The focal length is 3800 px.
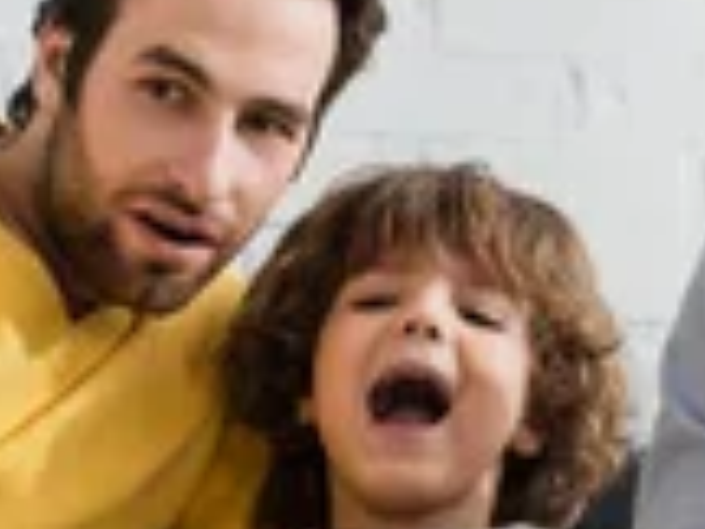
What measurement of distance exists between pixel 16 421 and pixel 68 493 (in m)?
0.05

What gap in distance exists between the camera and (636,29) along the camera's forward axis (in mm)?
3300

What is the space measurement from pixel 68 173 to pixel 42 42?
0.08m

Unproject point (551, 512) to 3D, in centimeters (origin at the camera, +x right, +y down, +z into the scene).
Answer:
(10, 12, 189)

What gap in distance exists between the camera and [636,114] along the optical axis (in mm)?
3297

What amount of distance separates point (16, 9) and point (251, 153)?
1.55 metres

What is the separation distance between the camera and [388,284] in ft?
6.00

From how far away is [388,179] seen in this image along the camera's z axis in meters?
1.90

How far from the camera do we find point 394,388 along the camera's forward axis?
1805 mm

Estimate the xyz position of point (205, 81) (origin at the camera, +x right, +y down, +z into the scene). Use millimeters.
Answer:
(-68, -84, 1759)

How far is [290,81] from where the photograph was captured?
1782mm

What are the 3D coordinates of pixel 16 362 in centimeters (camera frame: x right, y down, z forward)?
(-16, 5, 181)

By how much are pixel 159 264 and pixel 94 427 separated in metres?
0.08

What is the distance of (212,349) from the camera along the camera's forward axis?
6.16 feet

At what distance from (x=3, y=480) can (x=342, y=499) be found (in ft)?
0.57

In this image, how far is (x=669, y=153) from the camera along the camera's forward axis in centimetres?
329

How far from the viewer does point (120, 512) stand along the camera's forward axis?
181 cm
